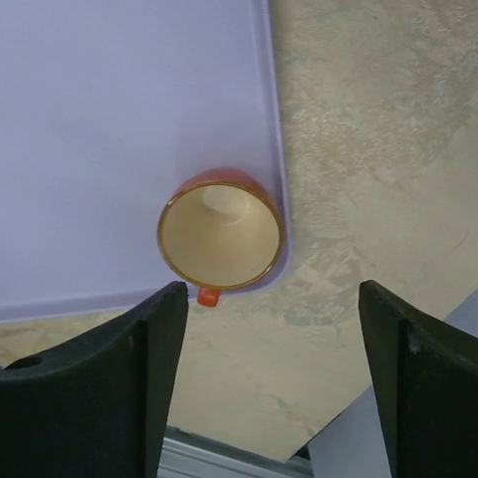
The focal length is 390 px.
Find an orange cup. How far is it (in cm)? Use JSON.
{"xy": [221, 224], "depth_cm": 25.1}
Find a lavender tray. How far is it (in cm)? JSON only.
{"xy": [91, 105], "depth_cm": 21.8}
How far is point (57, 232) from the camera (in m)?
0.26
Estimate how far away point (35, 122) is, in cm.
22.1
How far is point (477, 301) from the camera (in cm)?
31.1
